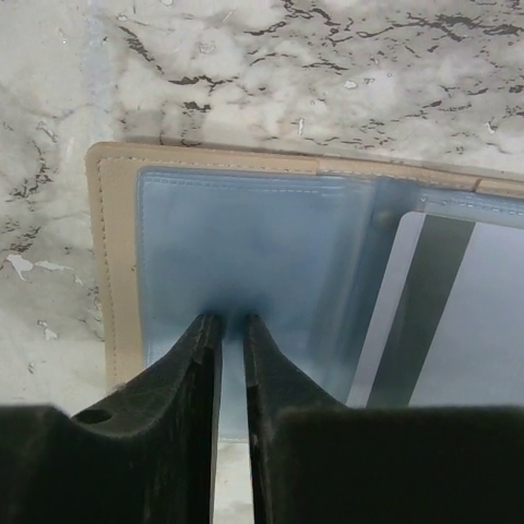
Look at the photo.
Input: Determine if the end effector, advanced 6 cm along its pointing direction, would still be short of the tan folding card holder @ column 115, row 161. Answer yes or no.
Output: no
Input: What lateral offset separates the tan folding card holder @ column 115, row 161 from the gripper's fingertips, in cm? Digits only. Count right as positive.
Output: -3.2
